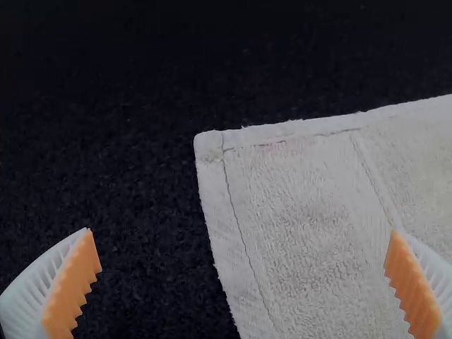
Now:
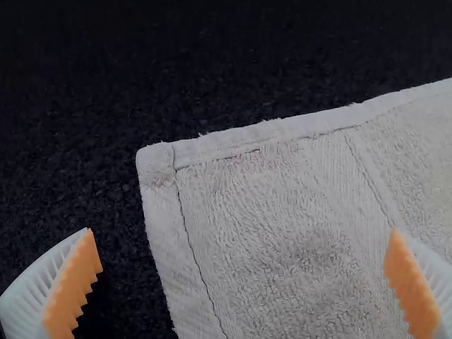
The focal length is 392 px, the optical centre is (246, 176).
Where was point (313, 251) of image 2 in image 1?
[320, 214]
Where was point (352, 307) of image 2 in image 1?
[348, 259]
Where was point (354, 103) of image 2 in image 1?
[359, 112]
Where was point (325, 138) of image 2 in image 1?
[335, 136]
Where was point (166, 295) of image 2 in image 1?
[210, 240]
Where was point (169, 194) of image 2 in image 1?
[217, 167]
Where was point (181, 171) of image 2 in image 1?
[227, 151]
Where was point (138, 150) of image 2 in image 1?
[196, 135]
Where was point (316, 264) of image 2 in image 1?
[321, 224]
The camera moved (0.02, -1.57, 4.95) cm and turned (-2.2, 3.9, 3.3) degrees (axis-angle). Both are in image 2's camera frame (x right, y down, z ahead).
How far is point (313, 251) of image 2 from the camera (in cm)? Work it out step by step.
Same point in image 1: (320, 214)
Lens distortion: small
Without the rotation = (320, 214) rotated by (2.2, -3.9, -3.3) degrees = (294, 195)
Shift in y = 195 - 251 = -56 px
Pixels from centre = 195 - 176 = 19 px
Depth = (focal length * move down - pixels from centre * move ahead) / shift = (392 * (-1.57) - 19 * 4.95) / (-56) = (-615.44 - 94.05) / (-56) = -709.49 / (-56) = 12.7 cm
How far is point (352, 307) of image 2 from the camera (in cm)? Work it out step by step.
Same point in image 1: (348, 259)
Lens distortion: too large to triangulate
Estimated depth: about 11.9 cm
